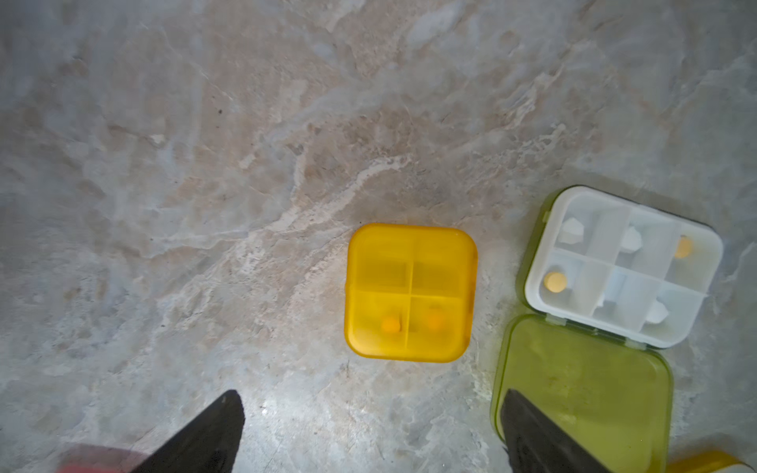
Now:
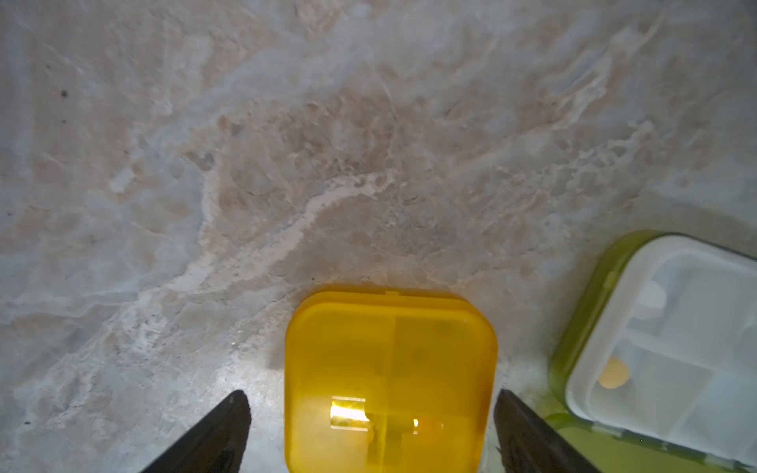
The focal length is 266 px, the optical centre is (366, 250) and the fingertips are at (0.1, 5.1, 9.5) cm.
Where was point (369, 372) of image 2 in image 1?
[398, 273]
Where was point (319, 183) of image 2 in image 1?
[366, 162]
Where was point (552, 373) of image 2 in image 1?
[518, 287]
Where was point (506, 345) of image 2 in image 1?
[487, 268]
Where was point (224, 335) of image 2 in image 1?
[301, 261]
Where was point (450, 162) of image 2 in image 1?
[445, 149]
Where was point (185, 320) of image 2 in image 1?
[276, 250]
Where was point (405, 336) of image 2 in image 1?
[420, 248]
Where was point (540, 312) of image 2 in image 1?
[508, 245]
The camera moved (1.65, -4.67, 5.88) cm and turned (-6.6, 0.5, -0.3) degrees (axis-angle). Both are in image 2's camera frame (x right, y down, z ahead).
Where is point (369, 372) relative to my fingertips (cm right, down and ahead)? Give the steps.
Same point in image 1: (398, 273)
Lens distortion: small
With the camera's turn undone = (398, 273) rotated by (6.6, -0.5, 0.3) degrees = (396, 242)
Parallax in y = 242 - 372 = -130 px
Pixels from centre = 242 - 250 = -8 px
Depth = (focal length * move down - pixels from centre * move ahead) / parallax = (266 * (-4.67) - (-8) * 5.88) / (-130) = (-1242.22 - (-47.04)) / (-130) = -1195.18 / (-130) = 9.2 cm
Right of the camera ~ 0.1 cm
Down from the camera ~ 3.9 cm
From the fingertips = (right, down, depth) - fingertips = (0.1, 3.9, 9.2) - (0.1, 5.1, 9.5) = (0.0, -1.2, -0.3) cm
Between the fingers? maybe
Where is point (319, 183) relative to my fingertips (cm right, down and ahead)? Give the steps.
Same point in image 1: (366, 162)
Lens distortion: small, but non-square pixels can throw off triangulation
Depth by eye ~ 10.2 cm
Right of the camera ~ -1.8 cm
Down from the camera ~ -2.4 cm
From the fingertips = (right, down, depth) - fingertips = (-1.8, -2.4, 10.2) - (0.1, 5.1, 9.5) = (-1.9, -7.5, 0.7) cm
Between the fingers? no
